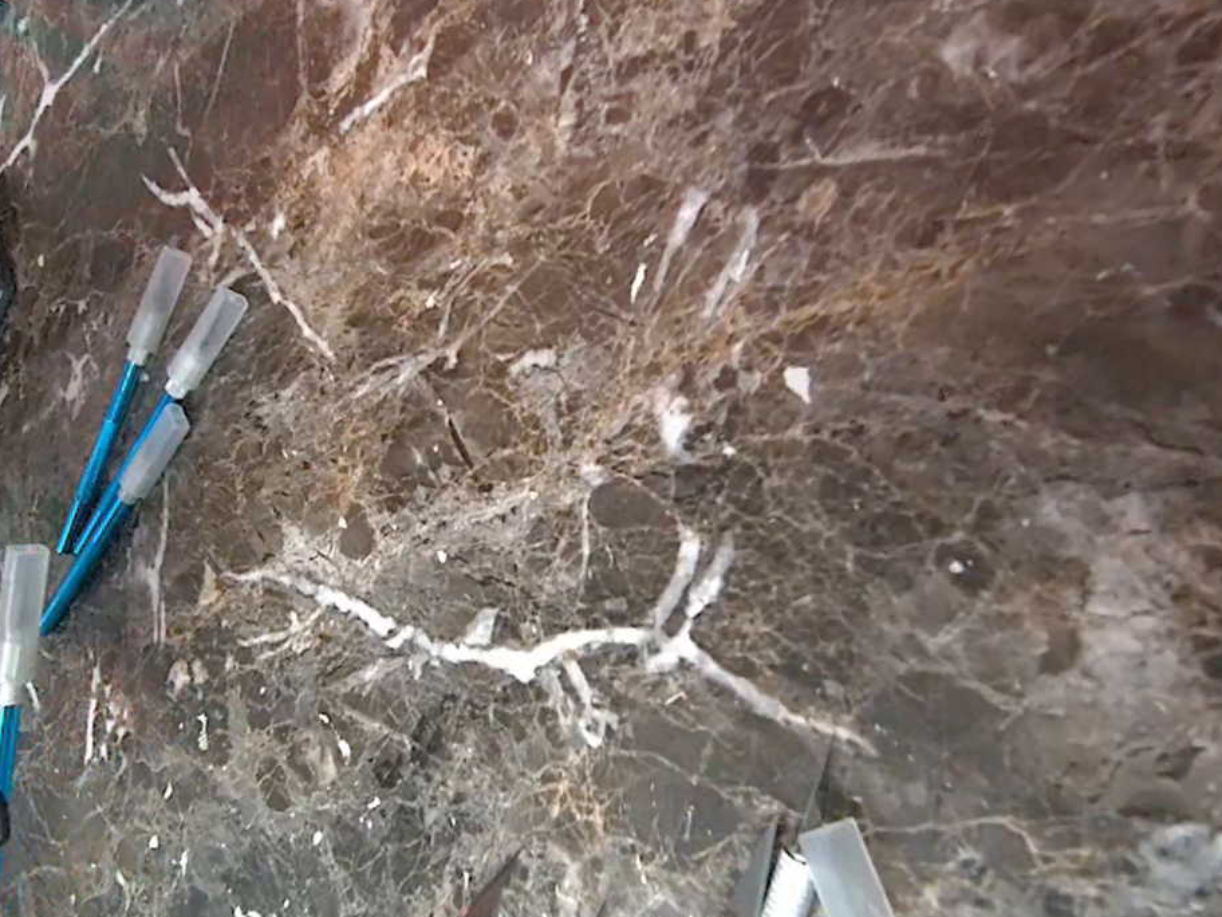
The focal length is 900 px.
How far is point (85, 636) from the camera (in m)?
0.40
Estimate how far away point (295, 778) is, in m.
0.29
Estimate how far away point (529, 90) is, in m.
0.25
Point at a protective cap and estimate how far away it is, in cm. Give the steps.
Location: (223, 315)
Edges: (169, 396), (236, 293)
Size in pixels = sqrt((236 - 169)**2 + (396 - 293)**2) = 123 px
Physical size ~ 4.7 cm
Distance from the camera = focal length * physical size / size in pixels = 900 * 4.7 / 123 = 34.4 cm
